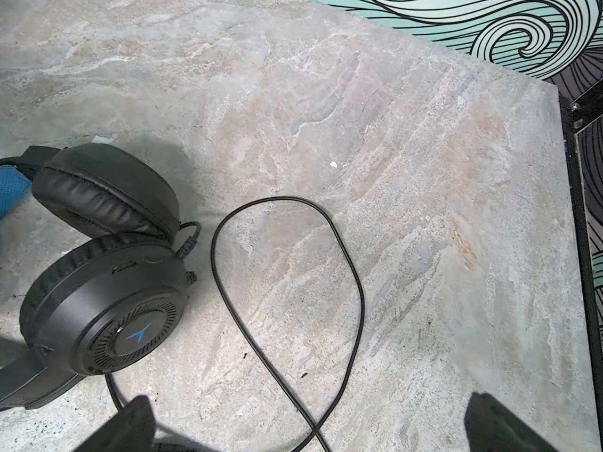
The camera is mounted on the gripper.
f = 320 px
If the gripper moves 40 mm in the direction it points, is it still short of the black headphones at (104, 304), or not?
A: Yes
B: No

A

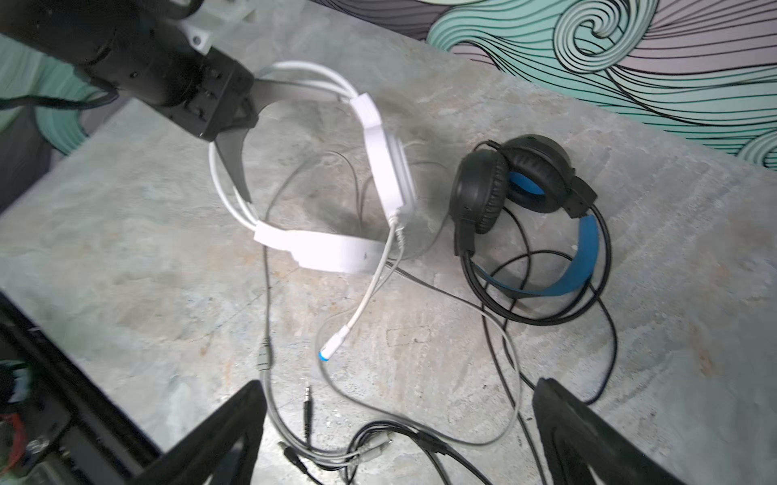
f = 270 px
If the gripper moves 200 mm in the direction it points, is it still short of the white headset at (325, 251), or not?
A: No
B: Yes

A

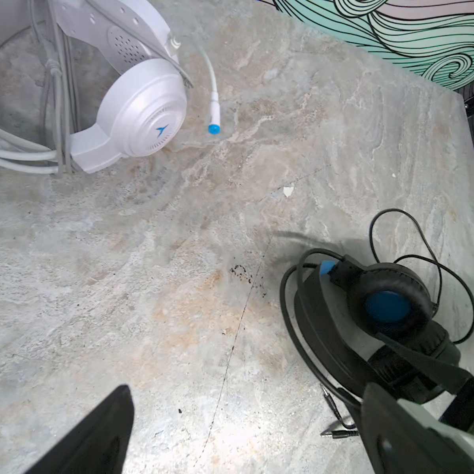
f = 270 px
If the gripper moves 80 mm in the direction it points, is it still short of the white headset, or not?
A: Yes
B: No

A

